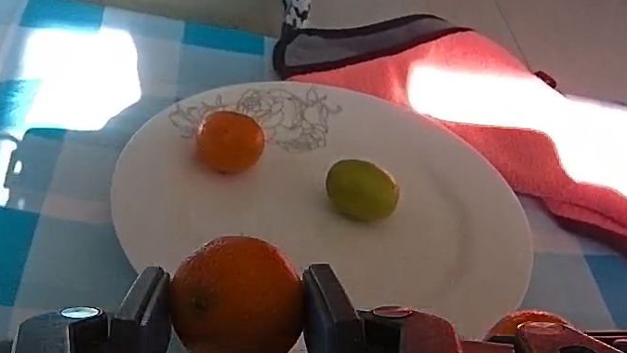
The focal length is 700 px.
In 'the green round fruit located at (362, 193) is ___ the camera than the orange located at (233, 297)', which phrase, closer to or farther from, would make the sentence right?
farther from
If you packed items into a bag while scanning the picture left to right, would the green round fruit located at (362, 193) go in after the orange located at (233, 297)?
yes
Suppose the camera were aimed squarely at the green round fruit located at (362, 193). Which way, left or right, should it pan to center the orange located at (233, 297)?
left
